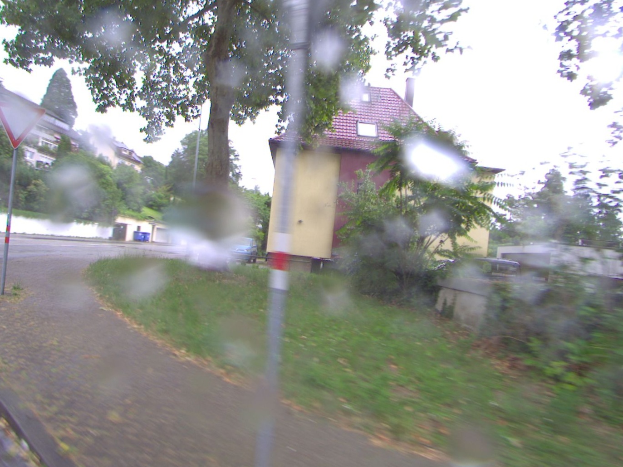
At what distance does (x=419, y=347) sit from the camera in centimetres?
640

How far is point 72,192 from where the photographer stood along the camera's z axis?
3934 cm

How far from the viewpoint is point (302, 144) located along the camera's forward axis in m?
2.46

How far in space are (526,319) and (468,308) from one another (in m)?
2.69

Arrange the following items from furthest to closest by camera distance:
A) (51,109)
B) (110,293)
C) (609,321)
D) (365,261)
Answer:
(365,261) → (110,293) → (51,109) → (609,321)

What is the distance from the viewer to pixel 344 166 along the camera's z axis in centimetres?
2531

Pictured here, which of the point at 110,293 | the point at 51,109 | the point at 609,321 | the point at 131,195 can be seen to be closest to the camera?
the point at 609,321

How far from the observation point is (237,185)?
141 feet

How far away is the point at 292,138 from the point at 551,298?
16.5 feet

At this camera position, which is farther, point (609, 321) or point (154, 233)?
point (154, 233)

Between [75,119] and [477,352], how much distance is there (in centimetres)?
740

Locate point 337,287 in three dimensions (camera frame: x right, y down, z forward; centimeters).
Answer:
(78, 158, 1373)

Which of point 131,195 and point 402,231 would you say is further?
point 131,195

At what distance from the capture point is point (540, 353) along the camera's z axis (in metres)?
6.04

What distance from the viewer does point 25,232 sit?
33674 mm

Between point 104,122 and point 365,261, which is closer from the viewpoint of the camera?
point 104,122

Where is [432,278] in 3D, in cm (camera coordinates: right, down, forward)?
(289, 106, 1103)

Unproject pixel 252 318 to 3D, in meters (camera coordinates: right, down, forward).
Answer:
(-1.01, 1.40, 7.57)

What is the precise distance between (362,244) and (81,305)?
8.44 metres

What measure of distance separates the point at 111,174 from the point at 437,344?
51489mm

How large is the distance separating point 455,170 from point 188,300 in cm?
813

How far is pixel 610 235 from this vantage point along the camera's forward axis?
17.2 feet

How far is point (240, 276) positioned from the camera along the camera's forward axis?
1241 centimetres
